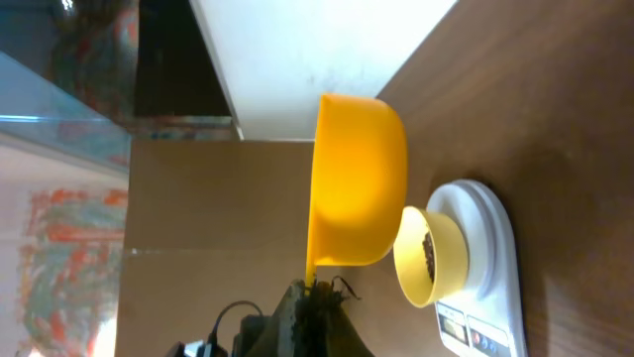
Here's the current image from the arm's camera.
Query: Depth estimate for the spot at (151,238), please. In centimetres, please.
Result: 109.0
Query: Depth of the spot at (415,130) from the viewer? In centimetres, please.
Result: 57.2
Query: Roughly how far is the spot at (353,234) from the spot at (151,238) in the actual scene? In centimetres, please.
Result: 116.1
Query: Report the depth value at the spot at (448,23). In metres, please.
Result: 0.469
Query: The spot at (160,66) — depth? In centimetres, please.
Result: 106.4
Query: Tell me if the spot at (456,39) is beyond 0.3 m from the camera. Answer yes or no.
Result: yes
